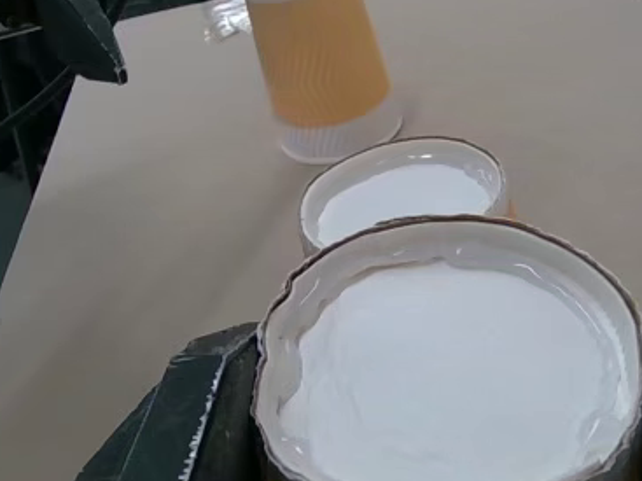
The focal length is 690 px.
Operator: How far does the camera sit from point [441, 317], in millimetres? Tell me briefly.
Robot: The distance from the camera to point [441, 317] is 92 millimetres.
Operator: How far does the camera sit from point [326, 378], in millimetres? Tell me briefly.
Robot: The distance from the camera to point [326, 378] is 87 millimetres.
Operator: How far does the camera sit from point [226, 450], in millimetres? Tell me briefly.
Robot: The distance from the camera to point [226, 450] is 74 millimetres.
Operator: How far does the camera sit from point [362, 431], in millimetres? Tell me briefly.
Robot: The distance from the camera to point [362, 431] is 78 millimetres.
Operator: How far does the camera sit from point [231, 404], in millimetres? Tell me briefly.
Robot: The distance from the camera to point [231, 404] is 79 millimetres.
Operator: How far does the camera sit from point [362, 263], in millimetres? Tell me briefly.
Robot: The distance from the camera to point [362, 263] is 103 millimetres.
